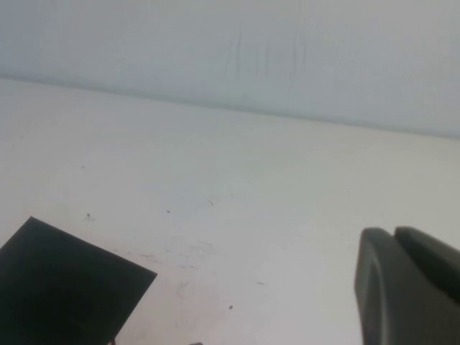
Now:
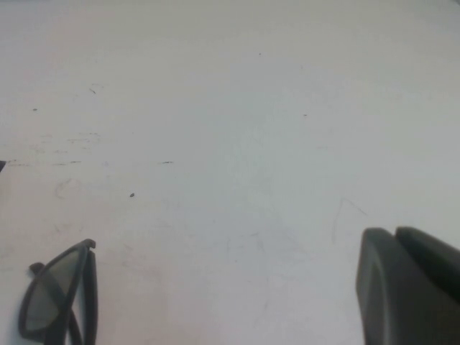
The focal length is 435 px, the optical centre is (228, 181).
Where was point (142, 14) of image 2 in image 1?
[256, 131]
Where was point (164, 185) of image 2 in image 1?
[256, 304]
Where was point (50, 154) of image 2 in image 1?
[176, 256]
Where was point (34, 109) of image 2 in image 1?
[167, 212]
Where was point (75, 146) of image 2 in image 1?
[194, 253]
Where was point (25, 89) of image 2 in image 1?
[162, 191]
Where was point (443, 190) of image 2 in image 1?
out of view
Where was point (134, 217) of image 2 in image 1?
[231, 327]
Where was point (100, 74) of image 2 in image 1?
[218, 187]
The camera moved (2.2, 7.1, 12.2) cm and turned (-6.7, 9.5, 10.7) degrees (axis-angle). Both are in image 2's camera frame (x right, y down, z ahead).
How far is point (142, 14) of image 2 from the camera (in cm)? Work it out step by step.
Same point in image 1: (256, 131)
Lens distortion: small
Corrected for the turn = (256, 131) rotated by (6.7, -9.5, -10.7) degrees = (169, 81)
Shift in y = 81 - 14 = 67 px
Pixels from centre = 81 - 181 = -100 px
Depth = (focal length · move down - pixels from centre · move ahead) / shift = (435 · 7.1 - (-100) · 12.2) / 67 = (3088.5 - (-1220)) / 67 = 4308.5 / 67 = 64.3 cm
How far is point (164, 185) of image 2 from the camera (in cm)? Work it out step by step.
Same point in image 1: (256, 304)
Lens distortion: small
Corrected for the turn = (256, 304) rotated by (6.7, -9.5, -10.7) degrees = (201, 250)
Shift in y = 250 - 185 = 65 px
Pixels from centre = 250 - 181 = 69 px
Depth = (focal length · move down - pixels from centre · move ahead) / shift = (435 · 7.1 - 69 · 12.2) / 65 = (3088.5 - 841.8) / 65 = 2246.7 / 65 = 34.6 cm
